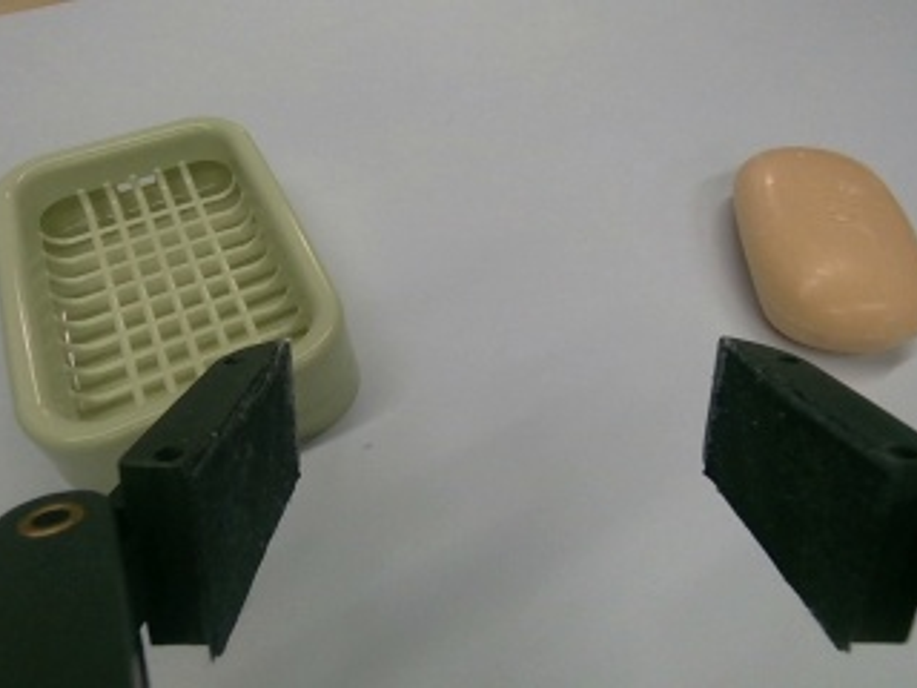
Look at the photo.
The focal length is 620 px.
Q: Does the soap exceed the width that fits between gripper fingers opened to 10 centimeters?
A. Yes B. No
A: B.
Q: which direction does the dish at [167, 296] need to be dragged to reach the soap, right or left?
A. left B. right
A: B.
